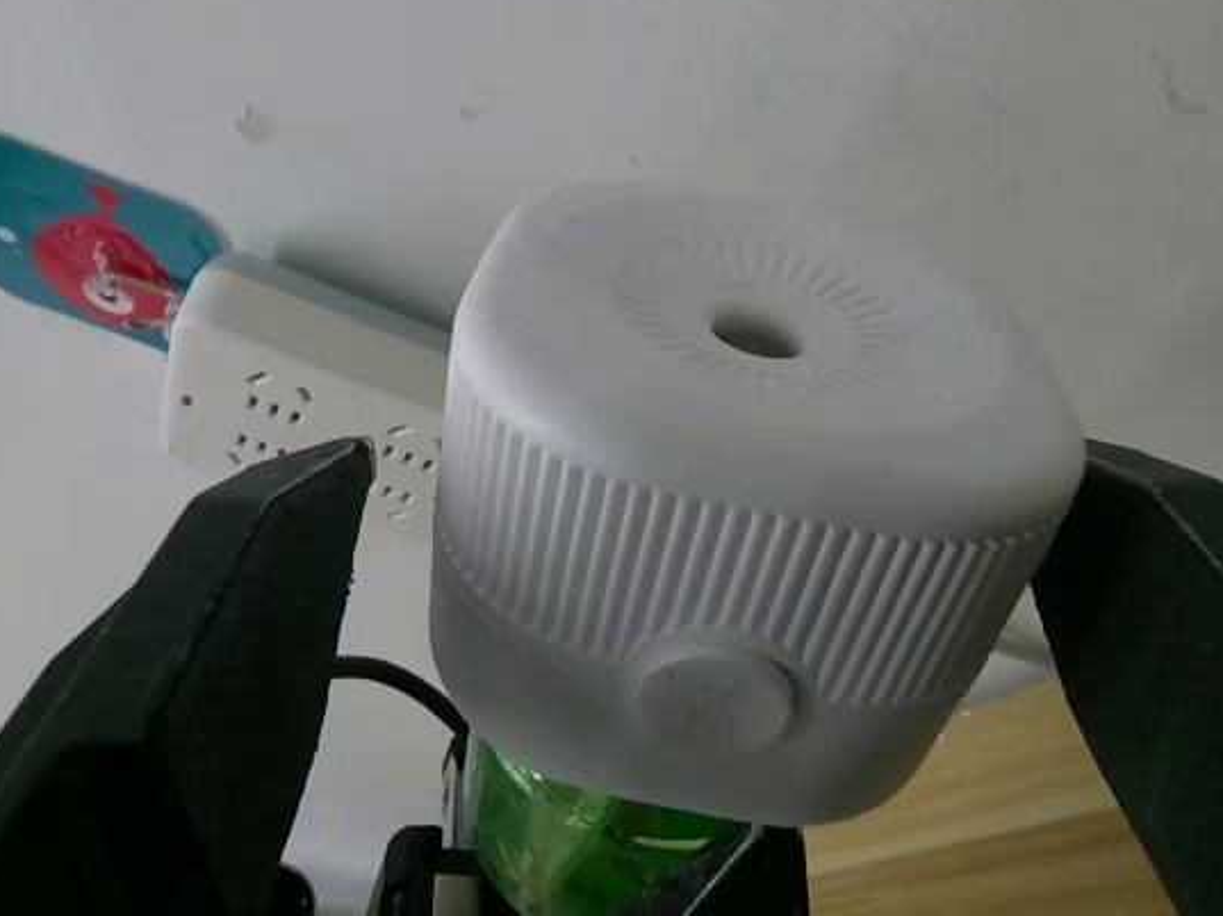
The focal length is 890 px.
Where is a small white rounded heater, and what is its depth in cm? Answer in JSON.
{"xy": [759, 481], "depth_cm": 6.6}
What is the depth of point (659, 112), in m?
0.201
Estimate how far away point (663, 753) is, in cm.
7.7
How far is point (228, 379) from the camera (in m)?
0.249
